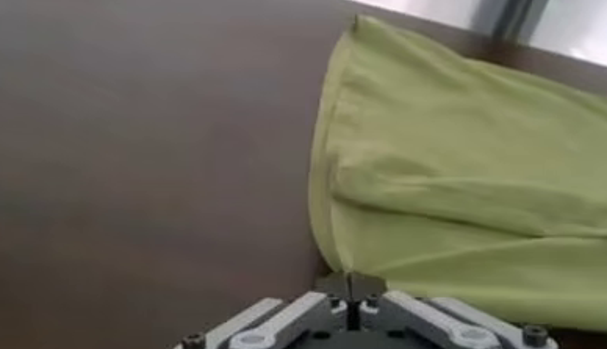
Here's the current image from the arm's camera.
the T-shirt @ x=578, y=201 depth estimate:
31.8 cm.
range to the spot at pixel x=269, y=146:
30.5 cm.
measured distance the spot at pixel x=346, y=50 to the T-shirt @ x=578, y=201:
20.4 cm.
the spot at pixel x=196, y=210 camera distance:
25.3 cm.
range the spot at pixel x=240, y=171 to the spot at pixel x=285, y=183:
2.5 cm.
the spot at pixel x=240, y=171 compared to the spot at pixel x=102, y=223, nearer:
The spot at pixel x=102, y=223.
